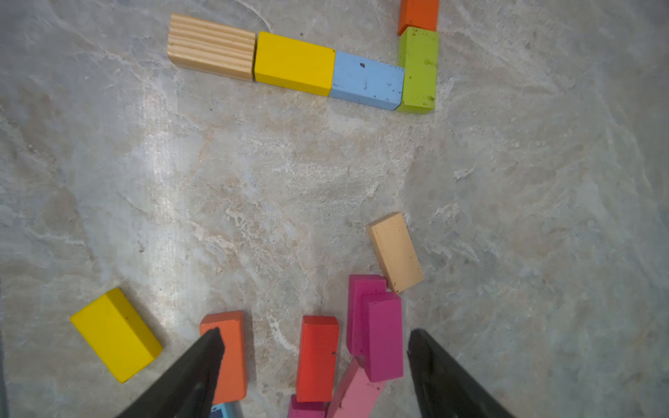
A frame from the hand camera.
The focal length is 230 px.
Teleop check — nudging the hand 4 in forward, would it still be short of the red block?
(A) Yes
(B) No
B
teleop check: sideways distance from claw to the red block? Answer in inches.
0.1 in to the left
